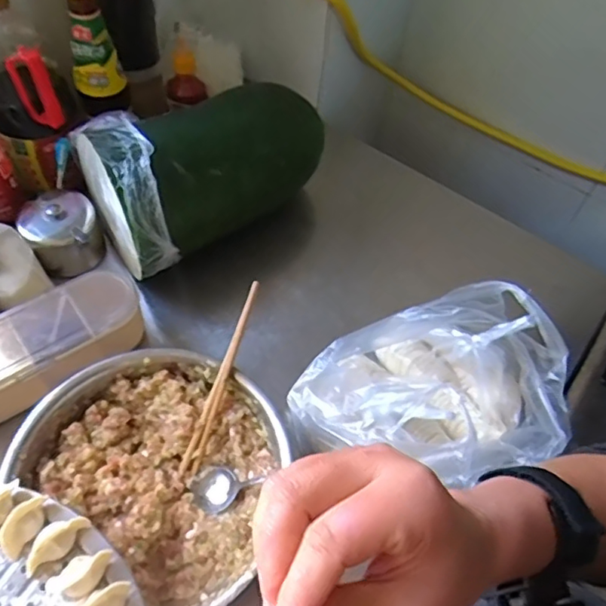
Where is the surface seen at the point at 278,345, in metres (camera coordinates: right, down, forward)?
(-0.031, 0.054, 0.710)

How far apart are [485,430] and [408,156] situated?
0.81 m

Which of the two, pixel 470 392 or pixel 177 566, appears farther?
pixel 470 392

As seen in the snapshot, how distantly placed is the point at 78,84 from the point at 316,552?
0.75m

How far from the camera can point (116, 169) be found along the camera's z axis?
62.6 cm

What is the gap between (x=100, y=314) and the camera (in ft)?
2.13

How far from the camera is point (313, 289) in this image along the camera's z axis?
2.503ft

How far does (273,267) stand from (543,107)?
55.5cm

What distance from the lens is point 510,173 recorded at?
3.755ft

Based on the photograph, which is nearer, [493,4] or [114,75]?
[114,75]

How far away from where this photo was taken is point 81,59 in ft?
2.40

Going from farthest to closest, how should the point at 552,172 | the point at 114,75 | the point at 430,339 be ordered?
the point at 552,172 > the point at 114,75 > the point at 430,339

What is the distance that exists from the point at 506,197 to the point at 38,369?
3.266 feet

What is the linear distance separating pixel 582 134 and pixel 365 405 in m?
0.68

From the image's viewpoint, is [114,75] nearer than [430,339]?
No

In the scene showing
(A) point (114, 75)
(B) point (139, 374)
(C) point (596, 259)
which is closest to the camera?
(B) point (139, 374)

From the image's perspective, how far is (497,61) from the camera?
1009 millimetres

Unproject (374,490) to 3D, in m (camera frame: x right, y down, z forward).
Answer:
(0.026, 0.068, 0.204)

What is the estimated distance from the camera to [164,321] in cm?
73.9

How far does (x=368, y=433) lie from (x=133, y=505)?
238 millimetres

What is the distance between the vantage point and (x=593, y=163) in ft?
3.28

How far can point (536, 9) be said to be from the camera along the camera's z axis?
90.1cm

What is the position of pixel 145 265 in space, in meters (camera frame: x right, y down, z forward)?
(-0.190, -0.045, 0.673)
